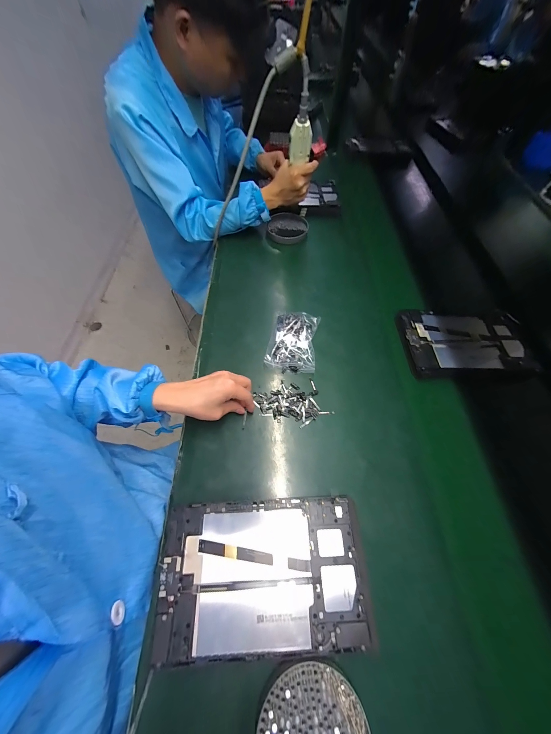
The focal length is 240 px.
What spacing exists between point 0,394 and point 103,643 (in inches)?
10.45

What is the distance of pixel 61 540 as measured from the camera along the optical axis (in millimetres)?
225

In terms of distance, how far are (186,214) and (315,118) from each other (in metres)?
0.994

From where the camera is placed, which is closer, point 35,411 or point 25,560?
point 25,560

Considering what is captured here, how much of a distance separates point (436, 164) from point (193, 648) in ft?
5.831

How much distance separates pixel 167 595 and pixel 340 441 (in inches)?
11.82

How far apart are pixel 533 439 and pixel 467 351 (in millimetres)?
585

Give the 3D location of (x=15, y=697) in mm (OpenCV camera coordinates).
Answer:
(-171, 218, 159)

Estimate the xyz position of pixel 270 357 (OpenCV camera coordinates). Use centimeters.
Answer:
(-1.0, -1.9, 47.0)

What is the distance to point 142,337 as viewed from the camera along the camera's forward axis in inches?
53.49

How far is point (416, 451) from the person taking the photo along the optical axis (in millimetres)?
403

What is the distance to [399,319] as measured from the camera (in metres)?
0.516

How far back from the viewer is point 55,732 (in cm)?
19.7

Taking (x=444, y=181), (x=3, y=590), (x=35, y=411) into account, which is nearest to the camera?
(x=3, y=590)

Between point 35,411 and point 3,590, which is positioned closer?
point 3,590

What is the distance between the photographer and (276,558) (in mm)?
305

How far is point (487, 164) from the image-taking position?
1.065 m

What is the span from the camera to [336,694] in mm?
261

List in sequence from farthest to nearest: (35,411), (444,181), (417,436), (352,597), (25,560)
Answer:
(444,181) → (417,436) → (352,597) → (35,411) → (25,560)

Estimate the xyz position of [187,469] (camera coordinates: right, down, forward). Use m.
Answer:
(-0.135, 0.158, 0.371)

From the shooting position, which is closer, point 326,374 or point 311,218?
point 326,374

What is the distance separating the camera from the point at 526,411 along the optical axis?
77.9 centimetres

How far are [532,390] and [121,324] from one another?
6.083 feet
